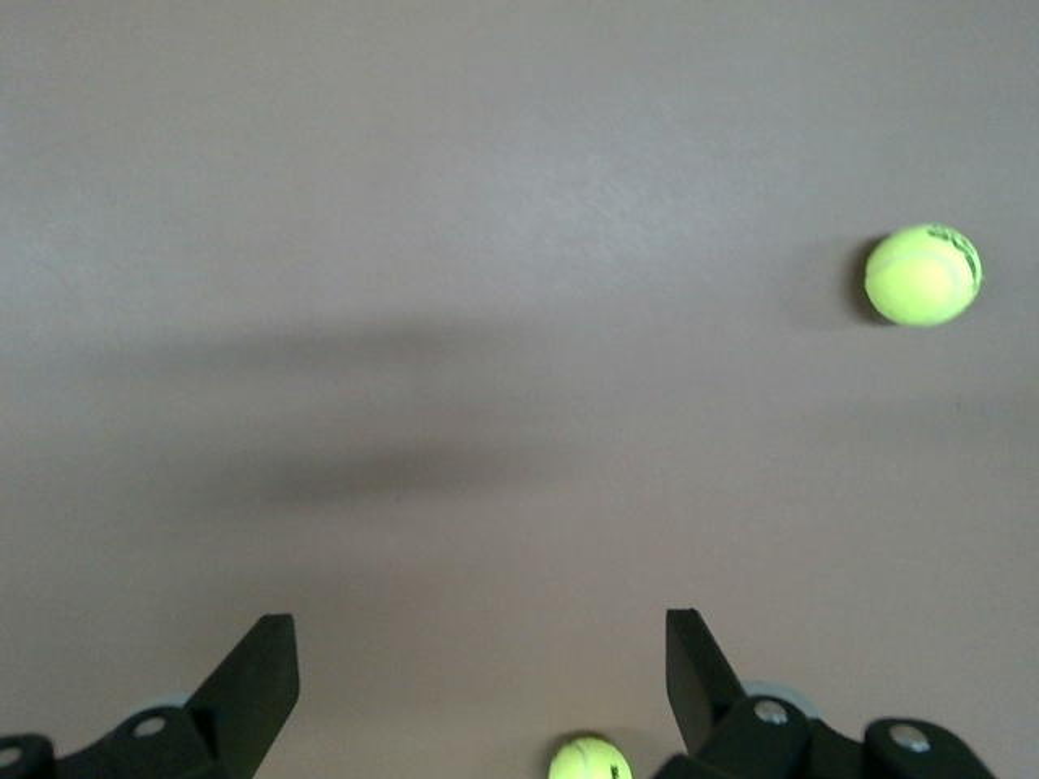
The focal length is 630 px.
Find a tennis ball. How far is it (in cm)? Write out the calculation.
Location: (926, 268)
Edges: (923, 224), (923, 325)
Span in the image = 325 - 224 = 101 px
Physical span: about 6.6 cm
Distance from the camera = focal length * physical span / span in the image = 630 * 6.6 / 101 = 41.2 cm
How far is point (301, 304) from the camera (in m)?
0.448
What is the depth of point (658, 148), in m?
0.434
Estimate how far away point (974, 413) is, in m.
0.479
